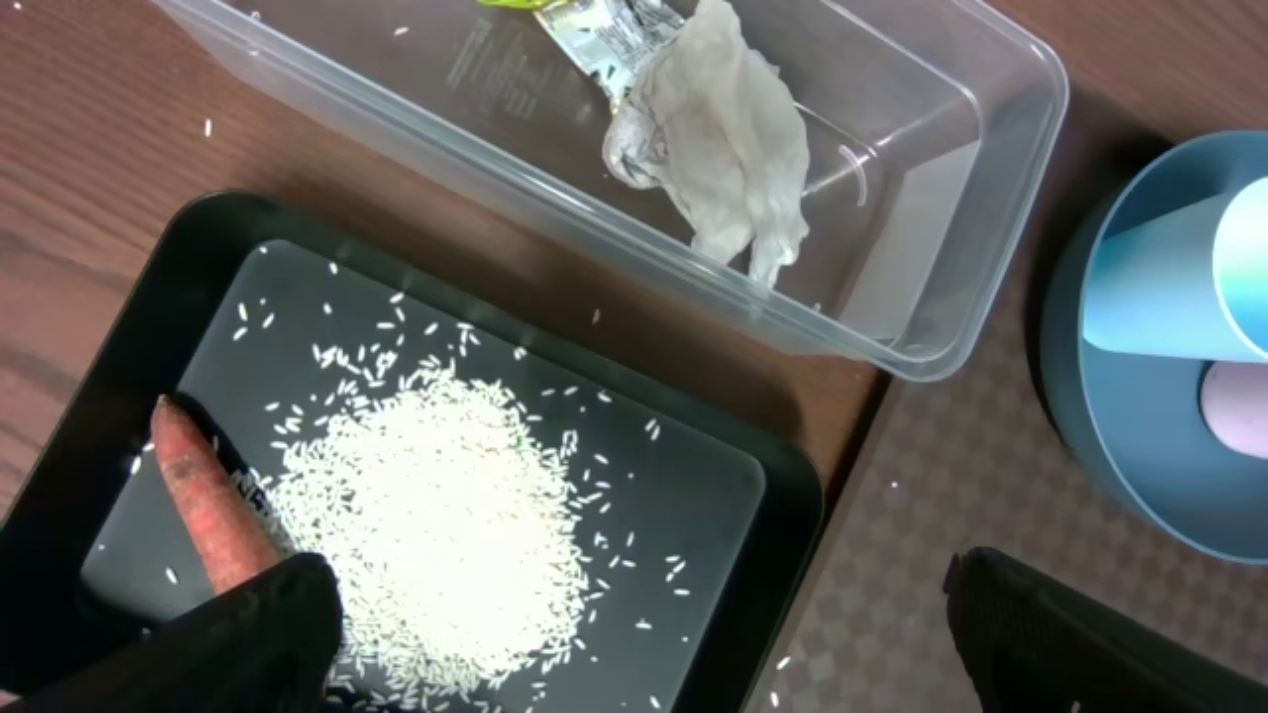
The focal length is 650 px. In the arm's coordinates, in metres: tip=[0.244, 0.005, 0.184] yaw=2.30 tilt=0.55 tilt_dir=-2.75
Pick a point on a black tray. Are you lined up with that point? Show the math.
Black tray: at (720, 502)
Going straight down, the gripper lands at: (549, 457)
Offset right in the picture ≈ 0.078 m
Offset up in the picture ≈ -0.021 m
Picture right, in the arm's axes = (cos(yaw), sin(yaw)) = (cos(2.30), sin(2.30)) = (-0.666, 0.746)
Picture up, in the arm's axes = (-sin(yaw), cos(yaw)) = (-0.746, -0.666)
Move = offset right × picture right + offset up × picture up = 0.078 × (-0.666, 0.746) + (-0.021) × (-0.746, -0.666) = (-0.036, 0.072) m
Target = tip + move = (0.244, 0.005) + (-0.036, 0.072) = (0.208, 0.077) m
Distance to move = √((-0.036)² + 0.072²) = 0.080 m
Lined up (within 0.02 m)? 0.080 ≥ 0.02, so no
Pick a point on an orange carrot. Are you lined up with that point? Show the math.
Orange carrot: at (226, 533)
Going straight down, the gripper lands at: (549, 457)
Offset right in the picture ≈ -0.123 m
Offset up in the picture ≈ -0.027 m
Picture right, in the arm's axes = (cos(yaw), sin(yaw)) = (cos(2.30), sin(2.30)) = (-0.666, 0.746)
Picture up, in the arm's axes = (-sin(yaw), cos(yaw)) = (-0.746, -0.666)
Move = offset right × picture right + offset up × picture up = -0.123 × (-0.666, 0.746) + (-0.027) × (-0.746, -0.666) = (0.102, -0.074) m
Target = tip + move = (0.244, 0.005) + (0.102, -0.074) = (0.346, -0.069) m
Distance to move = √(0.102² + (-0.074)²) = 0.126 m
Lined up (within 0.02 m)? 0.126 ≥ 0.02, so no
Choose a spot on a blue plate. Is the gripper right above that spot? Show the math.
Blue plate: at (1152, 454)
Going straight down, the gripper lands at: (549, 457)
Offset right in the picture ≈ 0.314 m
Offset up in the picture ≈ 0.000 m
Picture right, in the arm's axes = (cos(yaw), sin(yaw)) = (cos(2.30), sin(2.30)) = (-0.666, 0.746)
Picture up, in the arm's axes = (-sin(yaw), cos(yaw)) = (-0.746, -0.666)
Move = offset right × picture right + offset up × picture up = 0.314 × (-0.666, 0.746) + 0.000 × (-0.746, -0.666) = (-0.209, 0.234) m
Target = tip + move = (0.244, 0.005) + (-0.209, 0.234) = (0.035, 0.239) m
Distance to move = √((-0.209)² + 0.234²) = 0.314 m
Lined up (within 0.02 m)? 0.314 ≥ 0.02, so no
